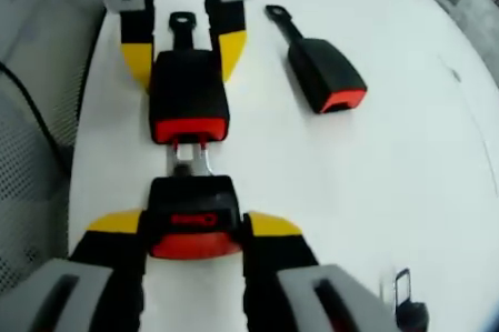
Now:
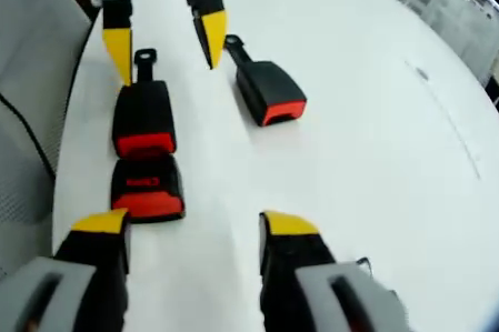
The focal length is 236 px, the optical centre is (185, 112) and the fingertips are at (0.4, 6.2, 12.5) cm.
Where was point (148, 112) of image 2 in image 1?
[192, 92]
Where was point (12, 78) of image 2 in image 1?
[24, 46]
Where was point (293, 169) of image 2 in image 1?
[349, 165]
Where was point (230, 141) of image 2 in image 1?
[284, 128]
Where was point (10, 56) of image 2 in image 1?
[21, 20]
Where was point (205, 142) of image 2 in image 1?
[255, 127]
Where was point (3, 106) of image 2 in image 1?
[10, 80]
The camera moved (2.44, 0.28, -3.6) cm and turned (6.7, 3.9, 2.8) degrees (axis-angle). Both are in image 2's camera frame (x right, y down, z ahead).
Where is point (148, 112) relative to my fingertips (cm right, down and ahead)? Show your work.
Same point in image 1: (192, 92)
Lens distortion: small
Without the rotation = (192, 92) rotated by (-6.7, -3.9, -2.8) degrees = (176, 120)
Disparity in x = 176 − 148 = 28 px
Pixels from centre = 176 − 185 = -9 px
Depth = (focal length × move right − pixels from centre × move ahead) / disparity = (236 × 2.44 − (-9) × (-3.6)) / 28 = (575.84 − 32.4) / 28 = 543.44 / 28 = 19.4 cm
Right of the camera = (x − centre x) × depth / focal length = (148 − 185) × 19.4 / 236 = -3.0 cm
Down from the camera = (y − centre y) × depth / focal length = (112 − 112) × 19.4 / 236 = 0.0 cm
From the fingertips = (right, down, depth) − fingertips = (-3.0, 0.0, 19.4) − (0.4, 6.2, 12.5) = (-3.4, -6.2, 6.9) cm
Between the fingers? no
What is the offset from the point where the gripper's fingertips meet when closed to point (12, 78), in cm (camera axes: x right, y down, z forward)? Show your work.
Same point in image 1: (24, 46)
Lens distortion: too large to triangulate
Estimated depth ≈ 18.9 cm
Right of the camera ≈ -17.4 cm
Down from the camera ≈ -3.4 cm
From the fingertips = (right, down, depth) − fingertips = (-17.4, -3.4, 18.9) − (0.4, 6.2, 12.5) = (-17.8, -9.6, 6.4) cm
Between the fingers? no
